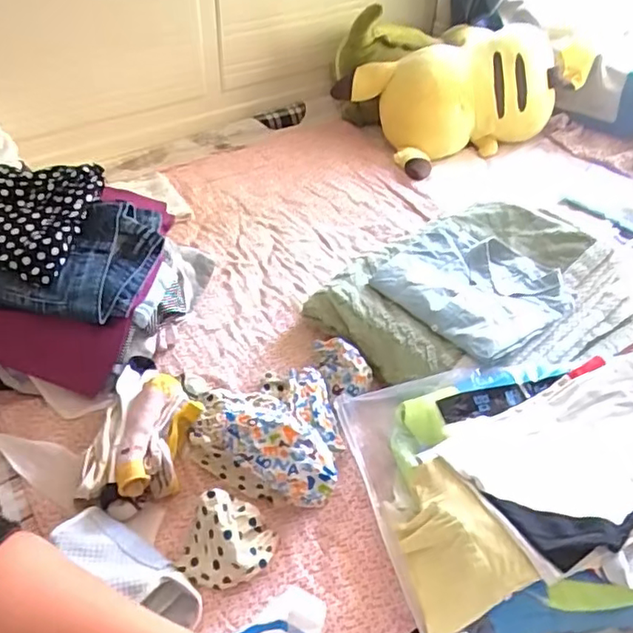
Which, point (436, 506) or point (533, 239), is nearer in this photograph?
point (436, 506)

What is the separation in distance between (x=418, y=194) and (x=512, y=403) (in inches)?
28.02

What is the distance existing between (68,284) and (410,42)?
3.846 feet

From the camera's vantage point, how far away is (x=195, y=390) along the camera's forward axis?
91.9 cm

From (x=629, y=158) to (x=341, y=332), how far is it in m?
1.096

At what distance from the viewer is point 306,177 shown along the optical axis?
144.2 centimetres

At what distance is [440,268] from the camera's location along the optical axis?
3.412 ft

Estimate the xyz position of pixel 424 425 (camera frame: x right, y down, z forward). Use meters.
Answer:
(0.151, 0.153, 0.809)

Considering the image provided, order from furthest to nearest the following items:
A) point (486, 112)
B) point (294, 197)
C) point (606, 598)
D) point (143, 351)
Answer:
point (486, 112) → point (294, 197) → point (143, 351) → point (606, 598)

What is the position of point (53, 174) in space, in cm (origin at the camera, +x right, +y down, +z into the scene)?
(-41.7, -22.5, 91.4)

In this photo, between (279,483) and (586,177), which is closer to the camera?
(279,483)

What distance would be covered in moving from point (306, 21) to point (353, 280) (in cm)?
90.1

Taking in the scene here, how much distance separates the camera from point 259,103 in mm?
1623

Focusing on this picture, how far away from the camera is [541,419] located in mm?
801

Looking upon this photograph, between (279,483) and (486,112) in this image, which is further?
(486,112)

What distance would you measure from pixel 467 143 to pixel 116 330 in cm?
111.1

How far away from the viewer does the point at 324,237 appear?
1278 millimetres

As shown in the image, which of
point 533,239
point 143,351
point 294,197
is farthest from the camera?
point 294,197

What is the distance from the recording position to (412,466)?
2.499 ft

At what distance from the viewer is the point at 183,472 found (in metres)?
0.845

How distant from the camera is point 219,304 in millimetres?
1088

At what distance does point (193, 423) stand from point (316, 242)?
55.4 cm

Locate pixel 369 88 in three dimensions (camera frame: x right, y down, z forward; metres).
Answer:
(0.140, -0.604, 1.526)
